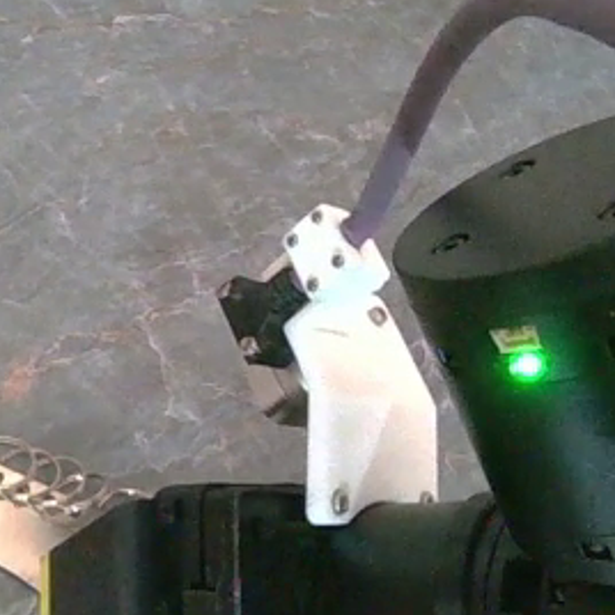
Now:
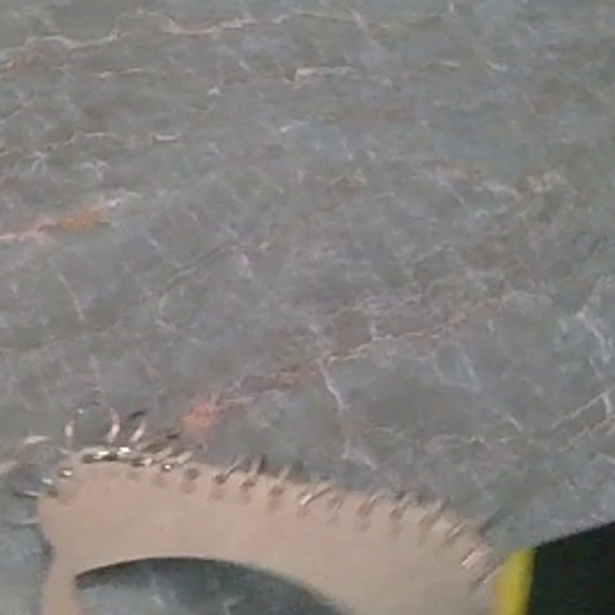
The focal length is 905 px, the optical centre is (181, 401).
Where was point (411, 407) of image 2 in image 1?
[235, 360]
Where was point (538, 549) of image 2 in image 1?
moved
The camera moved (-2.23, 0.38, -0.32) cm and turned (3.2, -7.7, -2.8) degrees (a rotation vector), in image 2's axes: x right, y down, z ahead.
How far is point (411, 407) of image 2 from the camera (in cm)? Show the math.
Match in image 1: (235, 360)
Lens distortion: small
Without the rotation = (235, 360) rotated by (-3.2, 7.7, 2.8) degrees = (359, 416)
Parallax in x = 359 - 411 = -52 px
Pixels from centre = 359 - 181 = 178 px
Depth = (focal length * move right - pixels from centre * move ahead) / parallax = (905 * (-2.23) - 178 * (-0.32)) / (-52) = (-2018.15 - (-56.96)) / (-52) = -1961.19 / (-52) = 37.7 cm
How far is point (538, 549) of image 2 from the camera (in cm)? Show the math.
Match in image 1: it moved, so can't triangulate
Estimated depth ~ 22.0 cm
